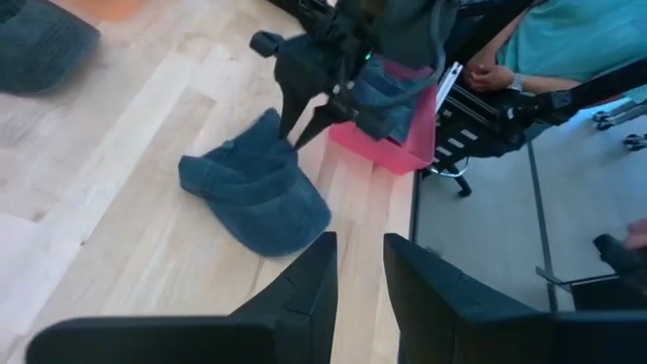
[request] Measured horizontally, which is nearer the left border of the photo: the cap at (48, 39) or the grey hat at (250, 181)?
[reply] the cap
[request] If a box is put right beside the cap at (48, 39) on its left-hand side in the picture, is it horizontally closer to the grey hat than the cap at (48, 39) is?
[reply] no
